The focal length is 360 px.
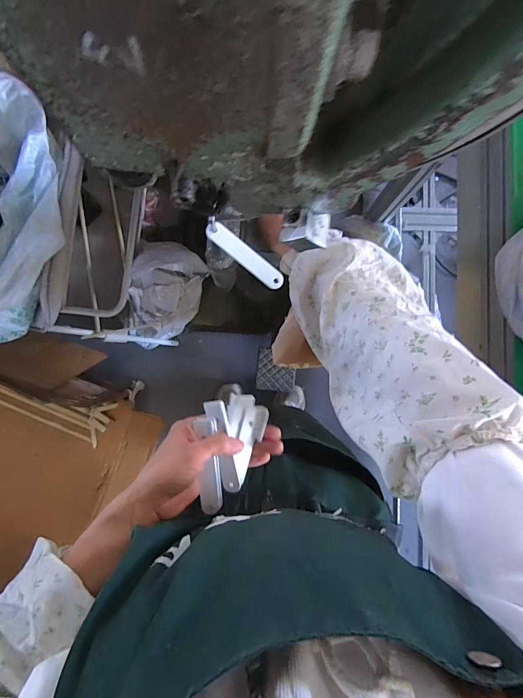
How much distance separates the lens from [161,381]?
136.2cm

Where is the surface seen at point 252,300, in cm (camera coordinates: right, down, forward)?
(-3.1, -16.5, 123.3)

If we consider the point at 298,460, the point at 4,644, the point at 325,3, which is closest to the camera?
the point at 325,3

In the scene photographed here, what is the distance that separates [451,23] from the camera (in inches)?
4.81

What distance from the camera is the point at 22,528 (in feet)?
4.634

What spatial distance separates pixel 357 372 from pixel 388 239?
1.020 meters

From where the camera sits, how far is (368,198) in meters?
1.378

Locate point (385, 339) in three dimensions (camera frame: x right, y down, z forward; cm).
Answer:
(11.1, -0.8, 32.9)

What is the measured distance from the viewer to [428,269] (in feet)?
4.270

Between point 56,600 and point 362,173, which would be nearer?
point 362,173

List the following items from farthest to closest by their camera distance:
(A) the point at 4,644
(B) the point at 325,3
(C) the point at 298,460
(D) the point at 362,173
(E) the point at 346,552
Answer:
(C) the point at 298,460
(A) the point at 4,644
(E) the point at 346,552
(D) the point at 362,173
(B) the point at 325,3

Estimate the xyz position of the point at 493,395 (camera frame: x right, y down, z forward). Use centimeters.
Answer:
(16.1, 3.3, 25.6)

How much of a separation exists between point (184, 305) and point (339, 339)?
91.9 centimetres

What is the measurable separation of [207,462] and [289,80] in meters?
0.331

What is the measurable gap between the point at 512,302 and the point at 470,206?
0.268 meters

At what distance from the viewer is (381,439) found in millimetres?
280

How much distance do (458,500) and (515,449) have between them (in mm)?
56

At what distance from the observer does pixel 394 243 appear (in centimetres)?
124.4

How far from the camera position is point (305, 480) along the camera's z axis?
16.65 inches

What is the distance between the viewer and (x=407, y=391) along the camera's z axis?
0.987 ft

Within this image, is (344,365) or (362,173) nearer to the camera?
(362,173)

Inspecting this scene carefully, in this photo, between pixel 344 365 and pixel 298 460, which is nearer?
pixel 344 365
